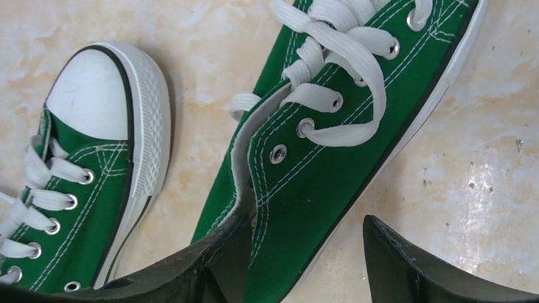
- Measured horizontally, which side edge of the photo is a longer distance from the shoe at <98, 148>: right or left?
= right
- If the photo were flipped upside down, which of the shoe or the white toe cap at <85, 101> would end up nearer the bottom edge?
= the white toe cap
